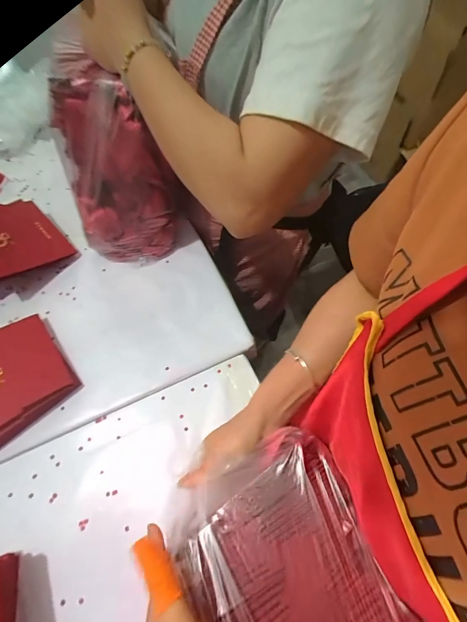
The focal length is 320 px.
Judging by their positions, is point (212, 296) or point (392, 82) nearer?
point (392, 82)

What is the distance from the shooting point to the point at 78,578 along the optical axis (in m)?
0.353

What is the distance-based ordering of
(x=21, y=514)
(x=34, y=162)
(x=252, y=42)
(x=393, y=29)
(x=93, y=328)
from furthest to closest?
(x=34, y=162)
(x=93, y=328)
(x=21, y=514)
(x=252, y=42)
(x=393, y=29)

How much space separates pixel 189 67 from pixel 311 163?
7.76 inches

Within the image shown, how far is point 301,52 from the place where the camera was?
0.264 metres

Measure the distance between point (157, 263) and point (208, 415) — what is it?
26.8cm

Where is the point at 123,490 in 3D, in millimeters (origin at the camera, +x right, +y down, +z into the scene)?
(-138, 224, 394)

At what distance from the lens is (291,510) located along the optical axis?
10.04 inches

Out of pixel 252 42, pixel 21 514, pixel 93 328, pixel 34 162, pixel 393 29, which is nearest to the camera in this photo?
pixel 393 29

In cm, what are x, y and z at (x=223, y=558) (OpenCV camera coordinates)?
(-0.8, 18.9, 24.0)

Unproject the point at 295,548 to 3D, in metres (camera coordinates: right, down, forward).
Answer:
(0.048, 0.184, 0.243)

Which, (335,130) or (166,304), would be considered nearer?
(335,130)

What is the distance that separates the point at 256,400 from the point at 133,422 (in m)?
0.191

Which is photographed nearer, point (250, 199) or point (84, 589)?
point (250, 199)

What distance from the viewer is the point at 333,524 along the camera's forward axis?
25.0 centimetres

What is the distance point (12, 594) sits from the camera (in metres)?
0.325

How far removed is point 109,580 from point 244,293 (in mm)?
496

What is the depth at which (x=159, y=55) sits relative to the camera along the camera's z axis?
310 millimetres

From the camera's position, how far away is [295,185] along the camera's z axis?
312 millimetres

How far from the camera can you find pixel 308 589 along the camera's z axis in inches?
9.14

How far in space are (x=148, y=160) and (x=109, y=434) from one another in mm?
372

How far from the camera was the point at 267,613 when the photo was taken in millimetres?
226

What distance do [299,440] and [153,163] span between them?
1.274ft
